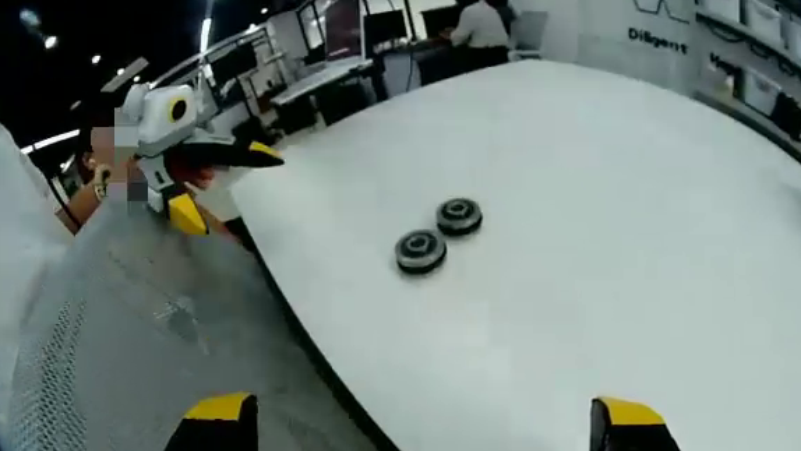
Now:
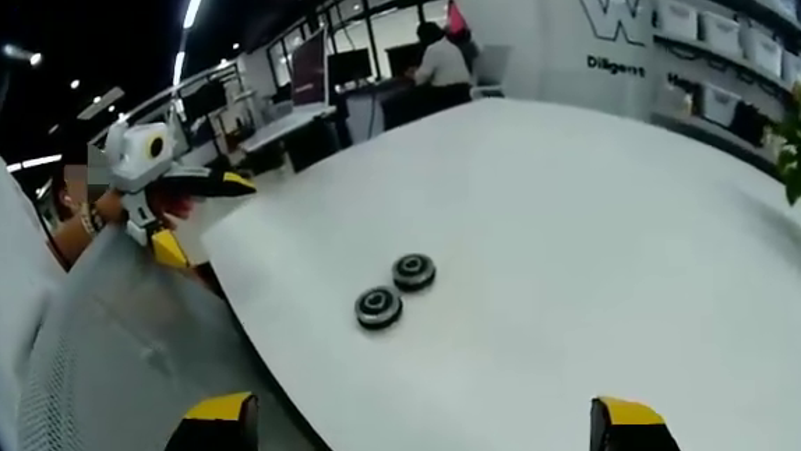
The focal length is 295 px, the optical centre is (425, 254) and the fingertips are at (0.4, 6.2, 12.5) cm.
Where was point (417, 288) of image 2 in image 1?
[463, 233]
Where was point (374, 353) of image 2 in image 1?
[414, 301]
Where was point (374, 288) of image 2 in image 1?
[417, 231]
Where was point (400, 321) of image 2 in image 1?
[443, 266]
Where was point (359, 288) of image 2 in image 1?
[399, 232]
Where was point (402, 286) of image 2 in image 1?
[446, 231]
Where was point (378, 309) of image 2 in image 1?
[421, 252]
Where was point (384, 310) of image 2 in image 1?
[427, 254]
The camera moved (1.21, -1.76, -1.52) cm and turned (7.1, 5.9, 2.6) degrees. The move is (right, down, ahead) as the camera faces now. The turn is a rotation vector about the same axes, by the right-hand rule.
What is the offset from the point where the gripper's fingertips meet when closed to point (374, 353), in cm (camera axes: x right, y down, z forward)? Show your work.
In image 1: (414, 301)
Lens distortion: too large to triangulate
Estimated depth ~ 23.8 cm
Right of the camera ~ -4.3 cm
Down from the camera ~ 8.4 cm
From the fingertips = (right, down, depth) - fingertips = (-4.3, 8.4, 23.8) - (0.4, 6.2, 12.5) = (-4.7, 2.2, 11.3) cm
Between the fingers? no
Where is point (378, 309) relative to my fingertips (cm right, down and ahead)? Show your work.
In image 1: (421, 252)
Lens distortion: small
With the camera's turn undone = (421, 252) rotated by (-7.1, -5.9, -2.6) degrees = (391, 290)
Shift in y = 290 - 309 = -19 px
Pixels from centre = 290 - 254 = 36 px
Depth = (focal length * move down - pixels from centre * move ahead) / shift = (295 * (-1.76) - 36 * (-1.52)) / (-19) = (-519.2 - (-54.72)) / (-19) = -464.48 / (-19) = 24.4 cm
Right of the camera = (x - centre x) * depth / focal length = (378 - 425) * 24.4 / 295 = -3.9 cm
Down from the camera = (y - centre y) * depth / focal length = (309 - 254) * 24.4 / 295 = 4.5 cm
From the fingertips = (right, down, depth) - fingertips = (-3.9, 4.5, 24.4) - (0.4, 6.2, 12.5) = (-4.3, -1.7, 11.9) cm
Between the fingers? no
